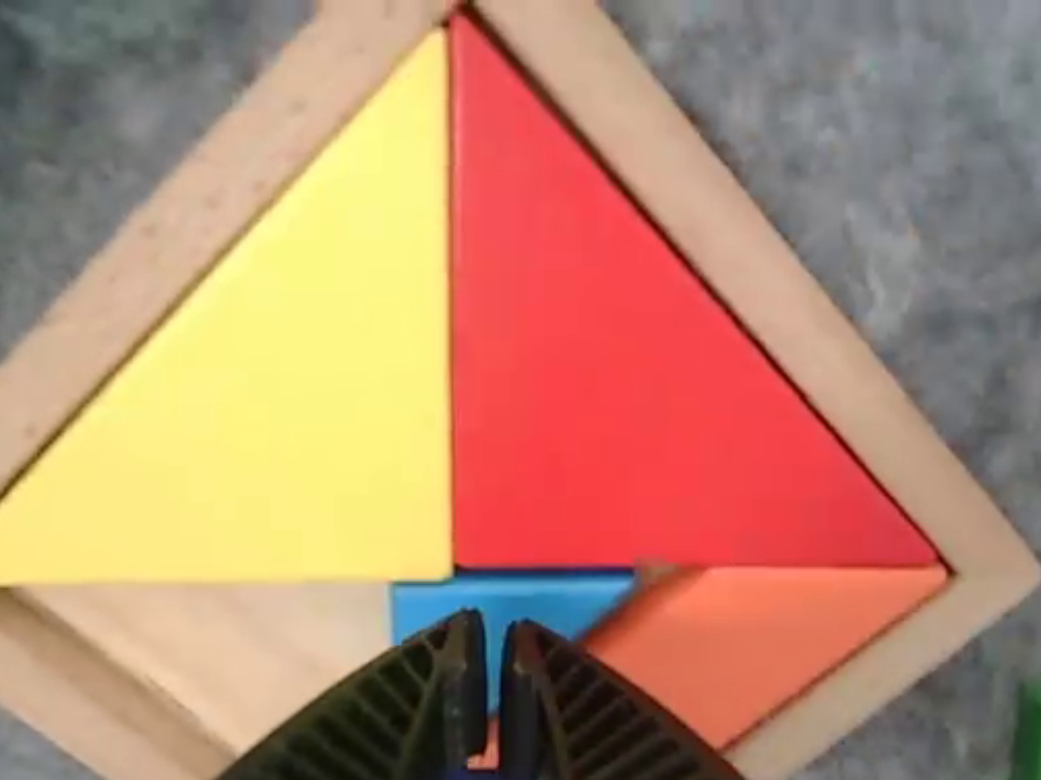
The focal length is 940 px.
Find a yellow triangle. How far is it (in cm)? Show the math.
Location: (270, 443)
Edge pixels: (185, 302), (449, 546)
Size in the image = √((449 − 185)² + (546 − 302)²) = 359 px
Physical size ≈ 4.6 cm
Distance = focal length × physical size ÷ size in the image = 940 × 4.6 ÷ 359 = 12.0 cm
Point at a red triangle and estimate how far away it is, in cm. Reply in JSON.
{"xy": [632, 433], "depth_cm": 12.6}
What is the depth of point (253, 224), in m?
0.12
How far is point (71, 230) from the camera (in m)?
0.12
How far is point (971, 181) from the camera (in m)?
0.13
